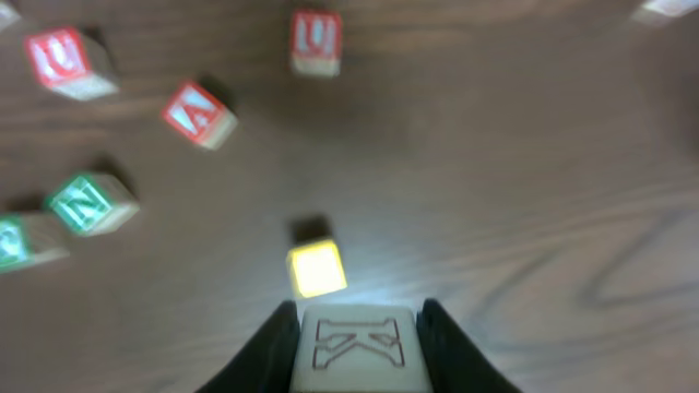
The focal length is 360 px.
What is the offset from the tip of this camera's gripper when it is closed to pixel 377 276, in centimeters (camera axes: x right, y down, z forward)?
(2.0, 2.5, 16.9)

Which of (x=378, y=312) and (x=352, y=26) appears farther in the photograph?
(x=352, y=26)

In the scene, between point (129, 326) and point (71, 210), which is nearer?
point (71, 210)

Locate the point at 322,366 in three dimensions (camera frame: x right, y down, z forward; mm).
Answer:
(-6, 35, 74)

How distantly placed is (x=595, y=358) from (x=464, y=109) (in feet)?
0.725

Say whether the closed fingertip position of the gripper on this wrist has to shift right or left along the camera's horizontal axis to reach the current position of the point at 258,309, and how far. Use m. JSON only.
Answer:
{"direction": "left", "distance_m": 0.068}

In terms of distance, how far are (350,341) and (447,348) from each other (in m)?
0.023

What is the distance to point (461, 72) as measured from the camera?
0.265m

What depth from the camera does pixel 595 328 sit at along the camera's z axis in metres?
0.276

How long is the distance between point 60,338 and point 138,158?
0.140 metres

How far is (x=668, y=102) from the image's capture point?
276 millimetres

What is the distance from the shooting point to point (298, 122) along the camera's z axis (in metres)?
0.259

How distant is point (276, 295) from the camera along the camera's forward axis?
0.853 ft

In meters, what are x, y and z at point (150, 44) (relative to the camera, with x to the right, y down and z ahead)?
(-0.144, -0.109, 0.251)

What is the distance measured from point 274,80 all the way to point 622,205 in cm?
28.3

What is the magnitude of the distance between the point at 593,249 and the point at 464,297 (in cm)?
10.9

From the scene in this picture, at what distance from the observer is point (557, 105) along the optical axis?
0.270m

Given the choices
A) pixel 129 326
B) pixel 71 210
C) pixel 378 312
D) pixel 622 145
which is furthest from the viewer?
pixel 622 145

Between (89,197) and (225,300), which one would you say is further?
(225,300)

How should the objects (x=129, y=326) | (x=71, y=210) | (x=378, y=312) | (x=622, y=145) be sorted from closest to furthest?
(x=378, y=312), (x=71, y=210), (x=129, y=326), (x=622, y=145)

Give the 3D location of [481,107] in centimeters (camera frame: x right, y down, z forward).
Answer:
(9.7, -6.8, 26.7)

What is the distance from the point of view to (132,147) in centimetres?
25.1

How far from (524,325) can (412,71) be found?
0.212 metres

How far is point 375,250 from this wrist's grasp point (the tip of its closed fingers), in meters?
0.170

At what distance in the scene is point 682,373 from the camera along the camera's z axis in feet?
0.919

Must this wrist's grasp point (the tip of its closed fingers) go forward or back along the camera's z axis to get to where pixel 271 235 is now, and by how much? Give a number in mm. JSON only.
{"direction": "forward", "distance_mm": 164}

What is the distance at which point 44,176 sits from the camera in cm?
24.8
